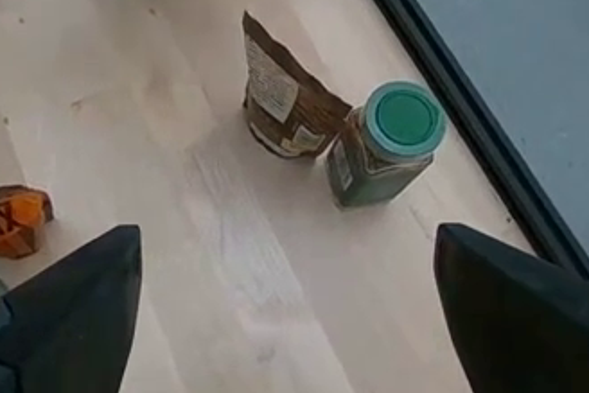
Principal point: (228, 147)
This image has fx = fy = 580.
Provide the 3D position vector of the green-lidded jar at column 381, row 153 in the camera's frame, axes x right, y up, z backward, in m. [0.082, -0.004, -0.316]
